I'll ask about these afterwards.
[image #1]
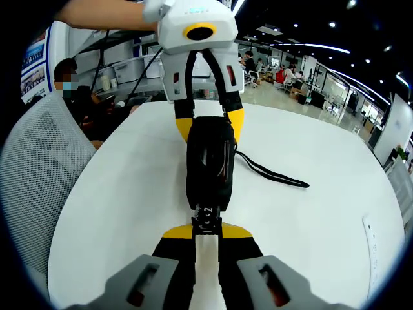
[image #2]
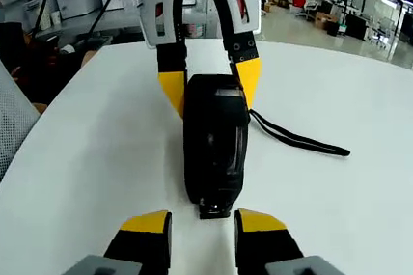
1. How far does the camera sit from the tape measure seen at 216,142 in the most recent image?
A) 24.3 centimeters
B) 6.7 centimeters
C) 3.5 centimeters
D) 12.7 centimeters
D
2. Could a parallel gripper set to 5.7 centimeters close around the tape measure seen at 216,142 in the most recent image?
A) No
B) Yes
B
